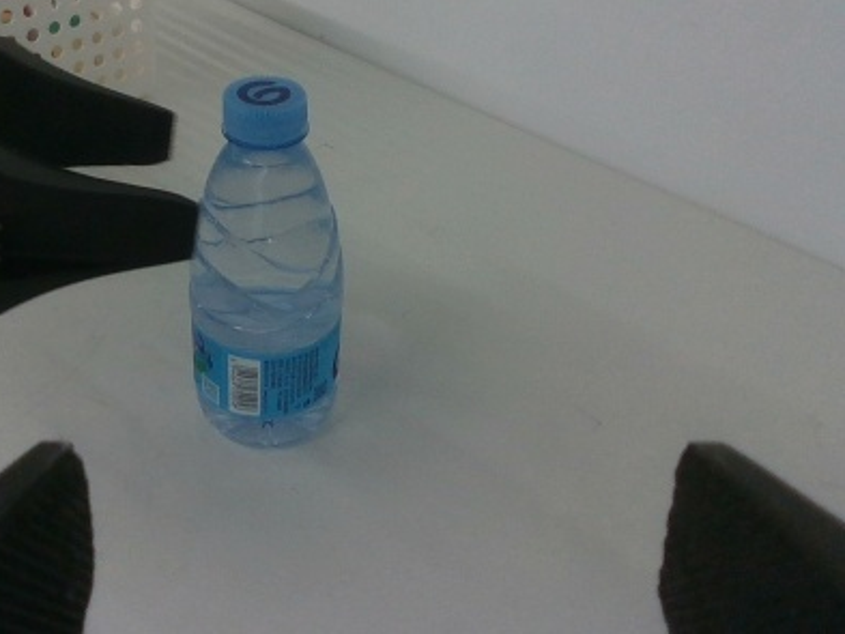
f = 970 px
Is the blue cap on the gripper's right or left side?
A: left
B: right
A
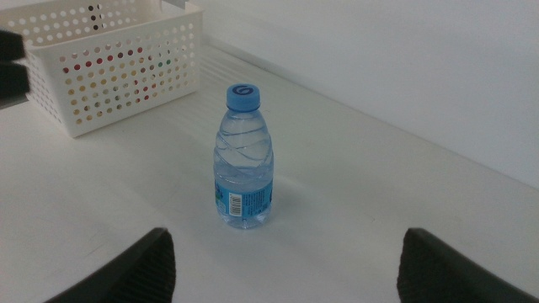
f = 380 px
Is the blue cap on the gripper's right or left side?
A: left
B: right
A
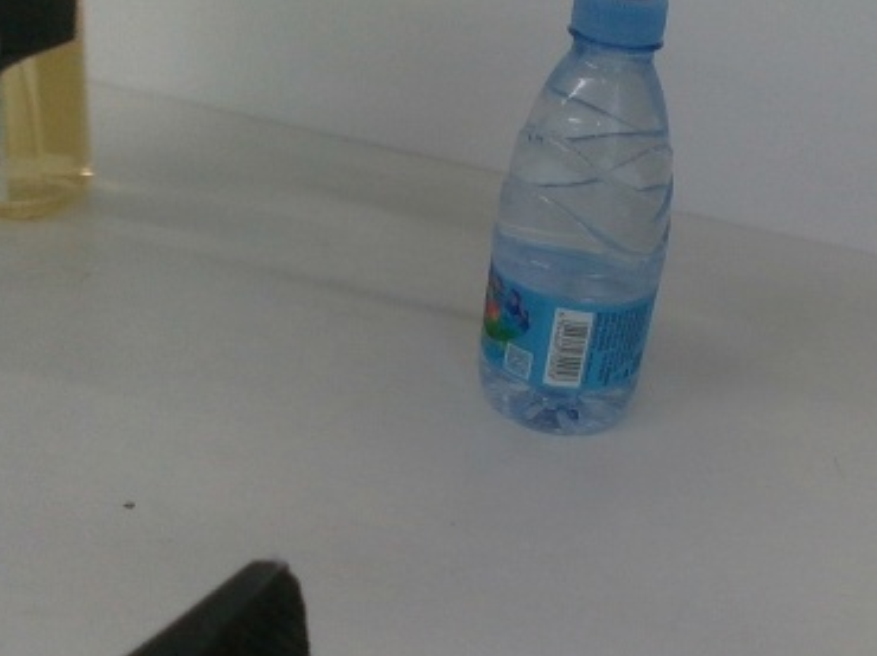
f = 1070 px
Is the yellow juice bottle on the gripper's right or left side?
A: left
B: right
A
